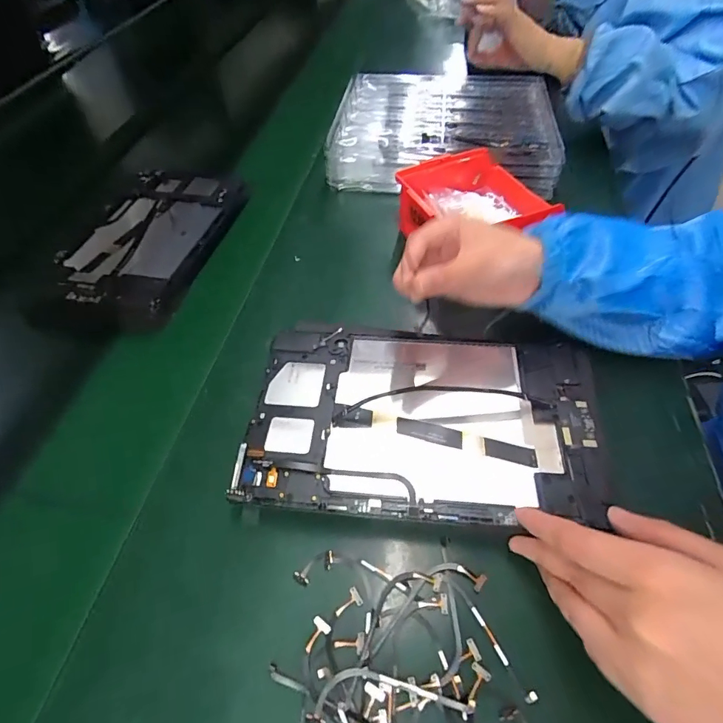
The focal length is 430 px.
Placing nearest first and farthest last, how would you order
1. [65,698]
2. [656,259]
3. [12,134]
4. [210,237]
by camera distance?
1. [65,698]
2. [656,259]
3. [210,237]
4. [12,134]

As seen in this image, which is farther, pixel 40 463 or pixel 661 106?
pixel 661 106

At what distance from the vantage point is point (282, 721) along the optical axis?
0.233 metres

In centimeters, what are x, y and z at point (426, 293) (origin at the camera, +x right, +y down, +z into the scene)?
(4.5, -4.7, 30.0)

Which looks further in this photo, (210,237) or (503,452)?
(210,237)

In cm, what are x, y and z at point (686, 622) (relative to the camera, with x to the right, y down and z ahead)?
(12.6, 10.2, 16.8)

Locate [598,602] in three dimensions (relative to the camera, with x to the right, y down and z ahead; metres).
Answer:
(0.111, 0.113, 0.203)

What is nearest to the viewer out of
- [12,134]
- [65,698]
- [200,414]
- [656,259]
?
[65,698]

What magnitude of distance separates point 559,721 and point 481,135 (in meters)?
0.551

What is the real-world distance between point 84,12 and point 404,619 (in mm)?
1561

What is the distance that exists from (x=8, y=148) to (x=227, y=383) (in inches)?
29.42

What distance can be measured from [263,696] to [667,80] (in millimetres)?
692

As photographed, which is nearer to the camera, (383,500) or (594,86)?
(383,500)

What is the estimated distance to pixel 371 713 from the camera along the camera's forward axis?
232 millimetres

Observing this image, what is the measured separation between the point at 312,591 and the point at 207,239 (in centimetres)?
37.5

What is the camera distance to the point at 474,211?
1.515ft

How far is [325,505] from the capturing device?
0.279 m

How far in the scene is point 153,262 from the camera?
0.453 meters

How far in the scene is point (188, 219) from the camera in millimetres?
511

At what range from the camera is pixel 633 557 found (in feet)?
0.633

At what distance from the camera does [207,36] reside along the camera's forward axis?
1077 millimetres

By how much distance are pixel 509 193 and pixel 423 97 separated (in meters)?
0.215

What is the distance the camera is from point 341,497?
0.282 m
